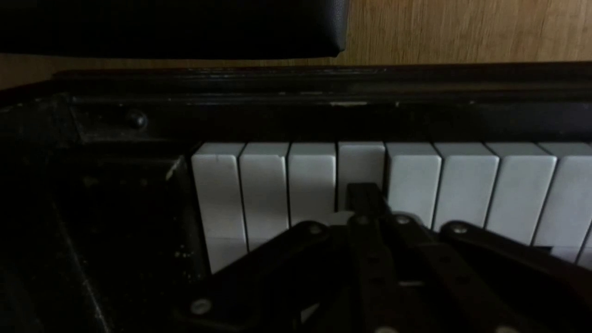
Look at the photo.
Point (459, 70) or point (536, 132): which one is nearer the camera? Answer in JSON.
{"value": "point (536, 132)"}

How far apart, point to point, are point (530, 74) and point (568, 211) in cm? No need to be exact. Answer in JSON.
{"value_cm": 7}

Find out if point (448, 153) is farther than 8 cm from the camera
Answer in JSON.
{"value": true}

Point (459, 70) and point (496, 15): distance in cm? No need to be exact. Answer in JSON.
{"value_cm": 76}

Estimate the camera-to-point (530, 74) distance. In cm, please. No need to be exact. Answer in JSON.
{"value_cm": 18}

